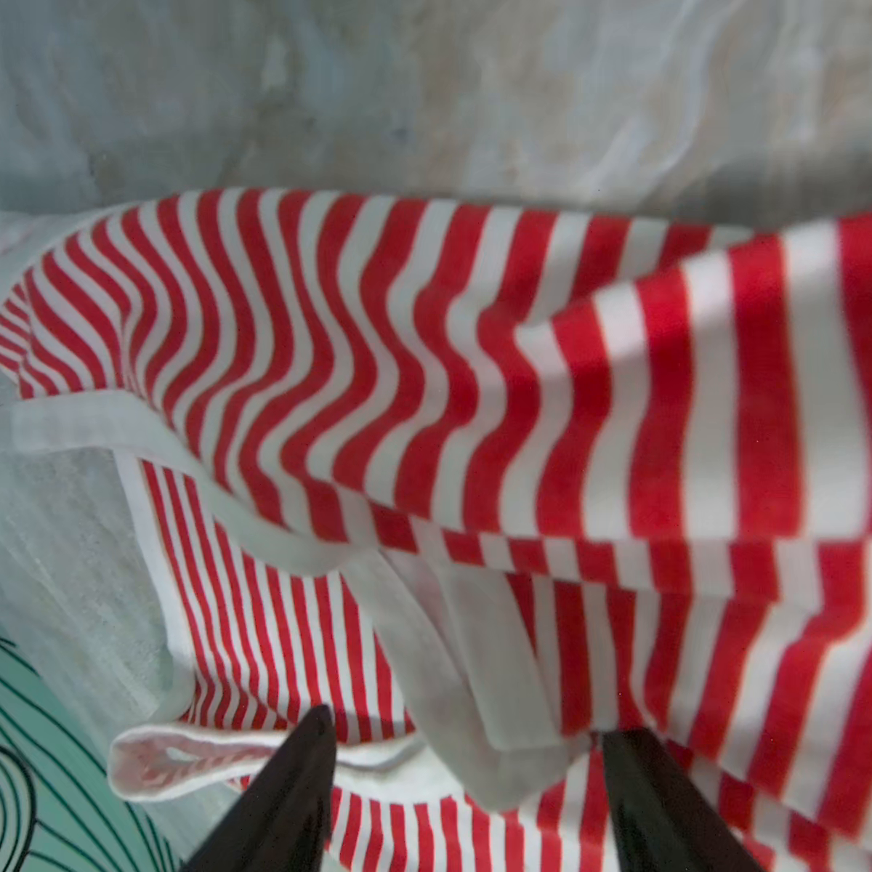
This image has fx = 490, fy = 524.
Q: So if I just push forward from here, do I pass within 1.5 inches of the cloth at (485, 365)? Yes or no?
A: no
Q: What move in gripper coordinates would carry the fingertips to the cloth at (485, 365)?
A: right: 0.2 inches, then up: 2.6 inches, then forward: 0.4 inches
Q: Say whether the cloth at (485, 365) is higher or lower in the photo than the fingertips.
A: higher
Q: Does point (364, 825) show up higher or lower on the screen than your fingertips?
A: lower
